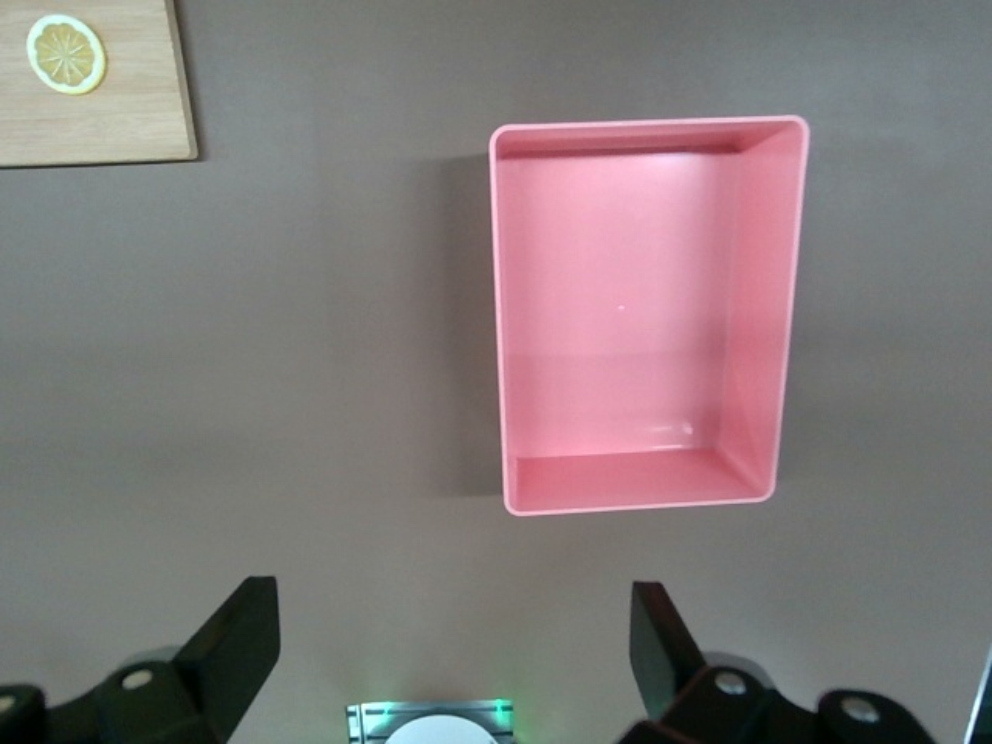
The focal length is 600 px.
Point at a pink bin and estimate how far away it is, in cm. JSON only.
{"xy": [645, 236], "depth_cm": 56.4}
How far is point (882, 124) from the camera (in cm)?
54.3
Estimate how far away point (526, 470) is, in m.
0.596
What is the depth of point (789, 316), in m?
0.488
